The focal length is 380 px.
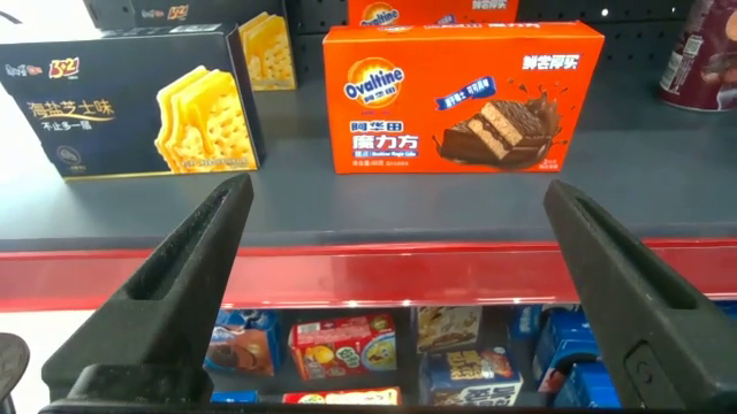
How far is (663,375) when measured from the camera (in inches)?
2.87

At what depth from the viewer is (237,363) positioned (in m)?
0.60

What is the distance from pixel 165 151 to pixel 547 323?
0.54m

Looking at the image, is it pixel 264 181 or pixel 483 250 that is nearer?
pixel 483 250

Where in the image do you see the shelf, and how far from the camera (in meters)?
[344,219], 0.249 meters

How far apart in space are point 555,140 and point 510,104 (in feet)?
0.15

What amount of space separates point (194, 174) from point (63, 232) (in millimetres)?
93

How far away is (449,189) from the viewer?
275mm

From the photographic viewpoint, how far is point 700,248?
0.23m

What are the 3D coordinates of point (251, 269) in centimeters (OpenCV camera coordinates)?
(-7.4, 3.7, 23.9)

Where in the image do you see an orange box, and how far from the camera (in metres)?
(462,98), 0.255 metres

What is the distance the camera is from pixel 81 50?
23.9 centimetres

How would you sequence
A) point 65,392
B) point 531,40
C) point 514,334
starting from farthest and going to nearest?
point 514,334, point 531,40, point 65,392

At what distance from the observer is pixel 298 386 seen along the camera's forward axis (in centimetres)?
58.7

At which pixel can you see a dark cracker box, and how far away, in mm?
(127, 104), 260 mm

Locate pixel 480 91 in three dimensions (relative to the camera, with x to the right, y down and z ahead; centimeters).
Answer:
(7.5, -8.0, 25.1)

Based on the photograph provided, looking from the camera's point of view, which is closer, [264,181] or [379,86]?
[379,86]

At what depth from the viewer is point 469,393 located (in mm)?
434

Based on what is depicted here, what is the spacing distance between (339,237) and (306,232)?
0.82 inches

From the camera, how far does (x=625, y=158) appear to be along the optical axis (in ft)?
0.99
